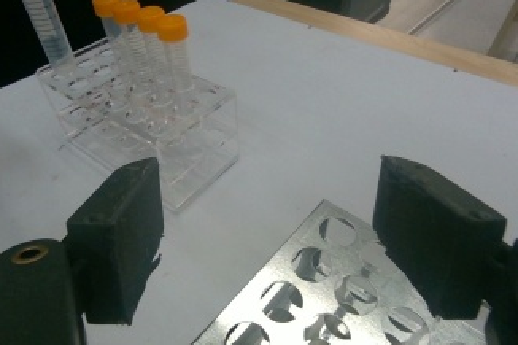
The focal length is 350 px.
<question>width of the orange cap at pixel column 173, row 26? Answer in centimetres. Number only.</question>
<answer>1.9</answer>
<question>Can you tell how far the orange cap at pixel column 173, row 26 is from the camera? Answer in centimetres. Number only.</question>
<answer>23.0</answer>
